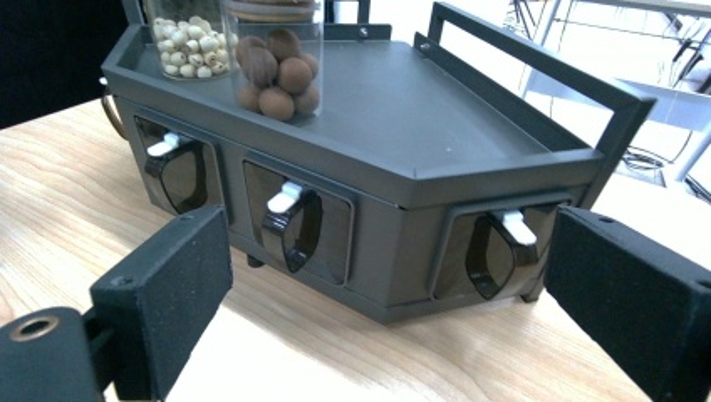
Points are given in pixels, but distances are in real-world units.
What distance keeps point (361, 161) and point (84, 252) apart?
0.718 feet

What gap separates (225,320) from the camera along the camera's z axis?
0.231m

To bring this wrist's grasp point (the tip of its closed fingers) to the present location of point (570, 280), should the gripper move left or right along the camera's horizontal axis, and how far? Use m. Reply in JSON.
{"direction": "right", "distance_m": 0.044}

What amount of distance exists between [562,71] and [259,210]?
0.188 metres

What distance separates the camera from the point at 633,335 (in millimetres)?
72

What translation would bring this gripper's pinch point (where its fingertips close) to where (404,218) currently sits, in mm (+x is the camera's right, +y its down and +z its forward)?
(14, 1, 55)

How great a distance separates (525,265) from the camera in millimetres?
175

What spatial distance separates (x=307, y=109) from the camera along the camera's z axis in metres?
0.220

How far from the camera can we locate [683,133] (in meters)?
1.715

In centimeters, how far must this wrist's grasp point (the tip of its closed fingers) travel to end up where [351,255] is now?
8.9

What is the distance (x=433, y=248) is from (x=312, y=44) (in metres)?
0.131

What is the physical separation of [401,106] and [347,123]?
0.048 metres

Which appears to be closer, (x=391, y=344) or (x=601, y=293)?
(x=601, y=293)

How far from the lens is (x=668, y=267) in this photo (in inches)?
2.59

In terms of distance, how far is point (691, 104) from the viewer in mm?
1420

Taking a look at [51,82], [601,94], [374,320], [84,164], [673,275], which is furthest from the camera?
[51,82]

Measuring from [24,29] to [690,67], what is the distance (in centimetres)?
370.5

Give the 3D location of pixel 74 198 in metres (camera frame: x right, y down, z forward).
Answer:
(-0.234, -0.002, 0.302)

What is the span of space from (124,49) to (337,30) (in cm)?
20.2

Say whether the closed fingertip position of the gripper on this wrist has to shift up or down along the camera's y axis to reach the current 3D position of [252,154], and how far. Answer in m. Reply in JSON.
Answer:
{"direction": "up", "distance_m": 0.032}

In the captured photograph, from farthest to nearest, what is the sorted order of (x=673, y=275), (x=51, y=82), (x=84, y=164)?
(x=51, y=82) → (x=84, y=164) → (x=673, y=275)

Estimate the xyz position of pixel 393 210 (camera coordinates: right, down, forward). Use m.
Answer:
(0.017, 0.004, 0.166)

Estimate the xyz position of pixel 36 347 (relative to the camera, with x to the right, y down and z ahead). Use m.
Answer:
(-0.046, 0.021, 0.052)

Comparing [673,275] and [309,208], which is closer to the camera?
[673,275]

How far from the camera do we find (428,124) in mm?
235

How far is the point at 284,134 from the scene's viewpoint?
17.9 cm

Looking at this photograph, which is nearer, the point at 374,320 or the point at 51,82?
the point at 374,320
